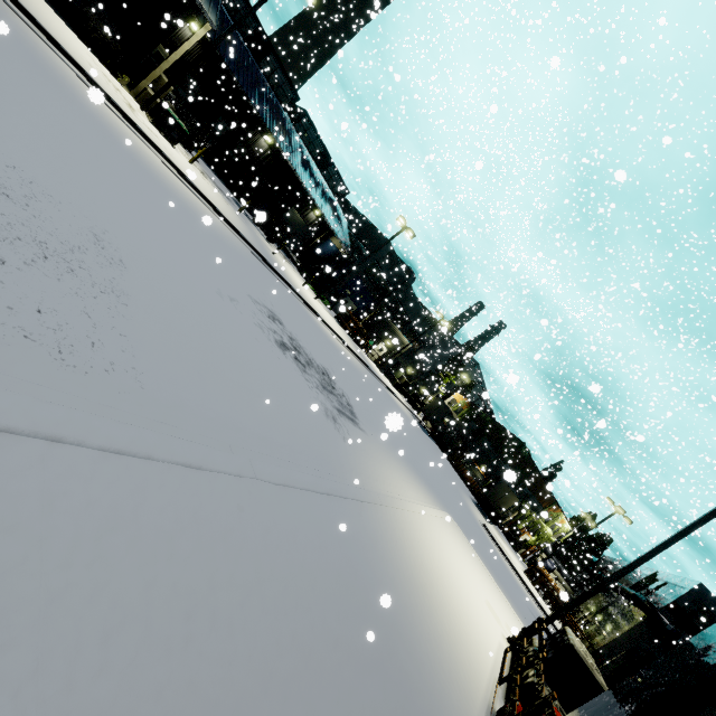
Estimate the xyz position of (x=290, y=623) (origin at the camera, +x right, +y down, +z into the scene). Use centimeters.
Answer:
(-68, 268, 361)

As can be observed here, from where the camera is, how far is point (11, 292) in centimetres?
368

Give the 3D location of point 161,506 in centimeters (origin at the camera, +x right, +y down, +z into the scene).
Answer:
(-175, 132, 319)

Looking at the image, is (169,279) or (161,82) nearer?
(169,279)

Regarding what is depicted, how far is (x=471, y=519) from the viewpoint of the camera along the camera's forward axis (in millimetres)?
26469

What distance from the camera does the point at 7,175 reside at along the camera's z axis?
16.3 feet

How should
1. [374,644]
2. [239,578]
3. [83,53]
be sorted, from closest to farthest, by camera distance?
[239,578], [374,644], [83,53]

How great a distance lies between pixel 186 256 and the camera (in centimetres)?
934

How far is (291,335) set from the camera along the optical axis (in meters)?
14.3

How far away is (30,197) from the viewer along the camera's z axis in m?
5.08

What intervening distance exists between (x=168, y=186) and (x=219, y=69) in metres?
24.3

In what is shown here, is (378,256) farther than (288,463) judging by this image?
Yes

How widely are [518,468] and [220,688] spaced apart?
5663 centimetres

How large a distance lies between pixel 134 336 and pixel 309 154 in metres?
40.7

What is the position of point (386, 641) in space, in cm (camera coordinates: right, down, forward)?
(39, 391, 494)

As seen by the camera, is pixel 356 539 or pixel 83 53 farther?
pixel 83 53

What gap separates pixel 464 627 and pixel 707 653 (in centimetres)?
532

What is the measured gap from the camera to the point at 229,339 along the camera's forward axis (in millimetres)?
8141

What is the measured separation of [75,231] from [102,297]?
1465mm

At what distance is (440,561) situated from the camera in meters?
10.2

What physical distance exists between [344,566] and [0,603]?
4198mm

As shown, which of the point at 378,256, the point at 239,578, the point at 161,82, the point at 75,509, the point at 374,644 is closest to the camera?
the point at 75,509

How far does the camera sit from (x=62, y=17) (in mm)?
20938
